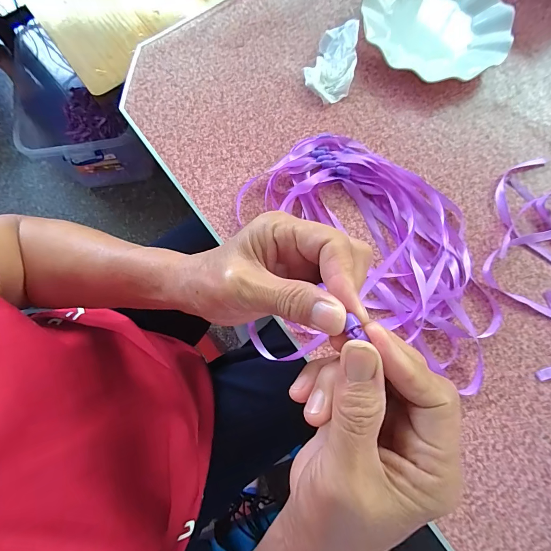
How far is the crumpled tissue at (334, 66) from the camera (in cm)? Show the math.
Edge pixels: (354, 18), (326, 103)
Real size ≈ 11.1 cm
Apparent size = √((354 − 326)² + (103 − 18)²) = 89 px
Focal length ≈ 310 px
Depth = focal length × real size ÷ apparent size = 310 × 11.1 ÷ 89 = 38.7 cm
